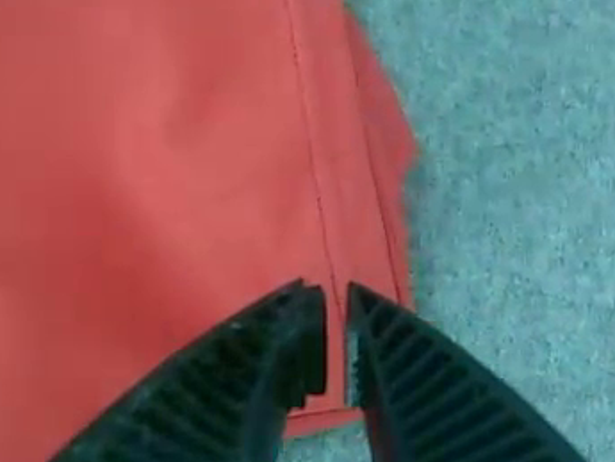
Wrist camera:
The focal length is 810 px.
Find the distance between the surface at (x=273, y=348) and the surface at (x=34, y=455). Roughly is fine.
12 cm.
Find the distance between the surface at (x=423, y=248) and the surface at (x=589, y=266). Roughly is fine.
7 cm.
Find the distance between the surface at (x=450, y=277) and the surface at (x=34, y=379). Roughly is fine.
14 cm.
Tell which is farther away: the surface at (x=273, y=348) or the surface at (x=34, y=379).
The surface at (x=34, y=379).
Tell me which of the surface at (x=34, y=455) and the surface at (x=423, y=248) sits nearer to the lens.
The surface at (x=34, y=455).
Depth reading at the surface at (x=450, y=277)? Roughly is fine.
29 cm.
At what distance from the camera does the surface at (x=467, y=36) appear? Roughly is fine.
29 cm.
